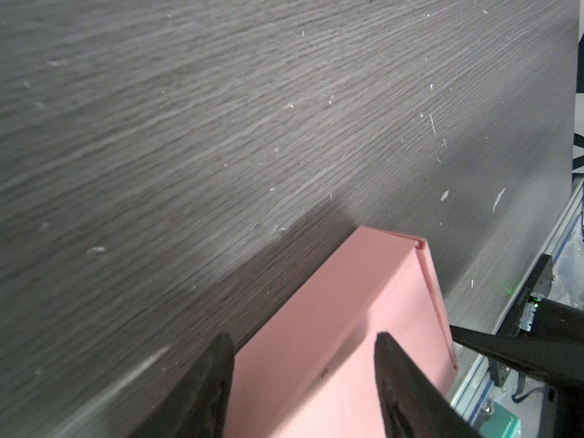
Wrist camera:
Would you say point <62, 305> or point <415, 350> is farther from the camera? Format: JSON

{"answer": "point <415, 350>"}

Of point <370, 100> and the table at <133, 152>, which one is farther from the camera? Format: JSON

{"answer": "point <370, 100>"}

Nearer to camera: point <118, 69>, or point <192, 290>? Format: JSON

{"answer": "point <118, 69>"}

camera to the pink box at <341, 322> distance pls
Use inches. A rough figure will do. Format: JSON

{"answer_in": 4}

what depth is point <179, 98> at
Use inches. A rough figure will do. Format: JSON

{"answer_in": 4}

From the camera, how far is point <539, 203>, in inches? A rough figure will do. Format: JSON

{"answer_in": 13}

